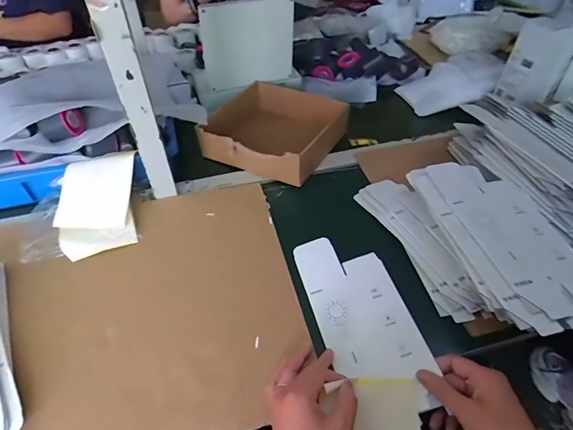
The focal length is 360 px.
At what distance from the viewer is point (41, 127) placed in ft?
2.060

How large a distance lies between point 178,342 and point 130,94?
14.13 inches

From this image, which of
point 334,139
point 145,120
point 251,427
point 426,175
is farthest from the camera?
point 334,139

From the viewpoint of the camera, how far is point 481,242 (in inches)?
20.47

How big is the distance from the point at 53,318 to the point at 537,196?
2.413 ft

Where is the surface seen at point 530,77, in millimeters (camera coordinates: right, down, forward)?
(515, -291, 794)

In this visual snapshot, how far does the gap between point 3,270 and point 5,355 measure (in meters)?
0.171

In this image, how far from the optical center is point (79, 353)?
470mm

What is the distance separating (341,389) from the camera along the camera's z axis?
0.407 meters

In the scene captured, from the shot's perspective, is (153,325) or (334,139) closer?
(153,325)

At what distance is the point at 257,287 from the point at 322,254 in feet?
0.378

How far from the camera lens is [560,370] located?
3.661 ft

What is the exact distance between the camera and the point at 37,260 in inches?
22.27

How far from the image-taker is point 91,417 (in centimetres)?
42.4

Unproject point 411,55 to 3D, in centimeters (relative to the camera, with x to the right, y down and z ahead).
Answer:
(34.9, -44.9, 104.4)

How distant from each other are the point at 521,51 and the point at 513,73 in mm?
56

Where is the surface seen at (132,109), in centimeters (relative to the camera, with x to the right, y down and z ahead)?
(-23.3, -15.9, 54.0)

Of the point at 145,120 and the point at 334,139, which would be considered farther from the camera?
the point at 334,139

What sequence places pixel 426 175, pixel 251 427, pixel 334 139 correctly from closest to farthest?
pixel 251 427, pixel 426 175, pixel 334 139

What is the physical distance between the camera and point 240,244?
0.595 metres

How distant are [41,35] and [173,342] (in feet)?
3.900

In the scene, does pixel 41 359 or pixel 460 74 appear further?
pixel 460 74

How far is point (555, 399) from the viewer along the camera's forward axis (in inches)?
44.12
